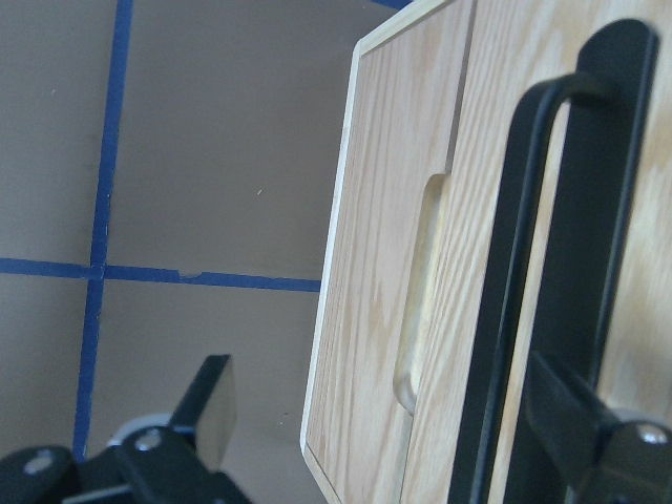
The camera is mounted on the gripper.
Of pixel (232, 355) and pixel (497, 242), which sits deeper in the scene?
Pixel (232, 355).
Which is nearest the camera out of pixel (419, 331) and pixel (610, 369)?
Pixel (610, 369).
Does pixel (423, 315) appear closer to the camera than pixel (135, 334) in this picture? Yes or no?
Yes.
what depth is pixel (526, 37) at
19.8 cm.
